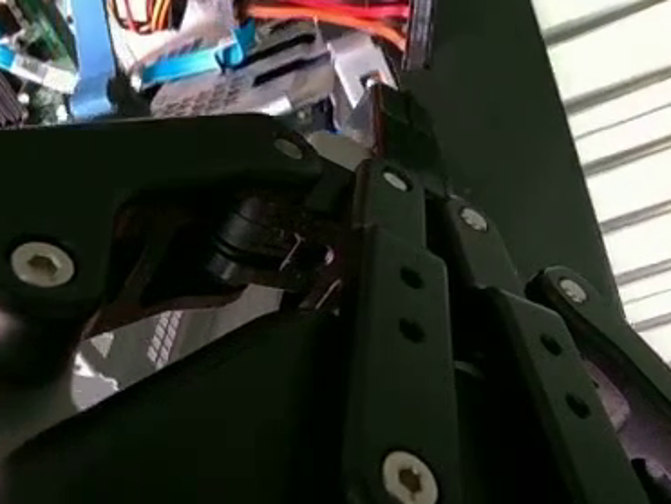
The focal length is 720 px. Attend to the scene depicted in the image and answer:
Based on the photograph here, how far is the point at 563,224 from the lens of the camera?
0.196 metres

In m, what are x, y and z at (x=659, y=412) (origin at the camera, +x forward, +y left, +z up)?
(0.106, -0.047, -0.023)

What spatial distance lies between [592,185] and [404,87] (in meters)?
0.249

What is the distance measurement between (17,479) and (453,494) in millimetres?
38

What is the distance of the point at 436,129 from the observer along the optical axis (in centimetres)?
18.1

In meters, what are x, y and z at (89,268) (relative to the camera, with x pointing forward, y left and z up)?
(0.075, 0.026, -0.002)

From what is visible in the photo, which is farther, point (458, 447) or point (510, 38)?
point (510, 38)

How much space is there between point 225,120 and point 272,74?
0.129 meters

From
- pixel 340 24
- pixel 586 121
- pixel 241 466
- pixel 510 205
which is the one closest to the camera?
pixel 241 466

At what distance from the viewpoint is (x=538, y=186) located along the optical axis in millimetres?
190

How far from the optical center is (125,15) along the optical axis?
275mm

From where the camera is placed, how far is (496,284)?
11.2 cm

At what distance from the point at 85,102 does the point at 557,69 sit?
0.274m

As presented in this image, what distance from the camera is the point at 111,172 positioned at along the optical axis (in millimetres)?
89

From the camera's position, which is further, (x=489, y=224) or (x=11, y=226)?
(x=489, y=224)

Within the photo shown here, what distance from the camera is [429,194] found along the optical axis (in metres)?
0.131

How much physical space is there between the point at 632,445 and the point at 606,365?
12mm

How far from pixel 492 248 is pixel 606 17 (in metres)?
0.264

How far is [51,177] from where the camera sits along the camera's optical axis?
0.083 m

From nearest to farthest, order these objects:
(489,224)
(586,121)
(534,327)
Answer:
(534,327), (489,224), (586,121)

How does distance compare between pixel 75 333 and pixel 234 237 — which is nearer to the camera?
pixel 75 333

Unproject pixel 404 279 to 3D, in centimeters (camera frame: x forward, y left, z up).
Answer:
(9.6, -0.9, -0.3)

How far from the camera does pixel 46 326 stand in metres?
0.069
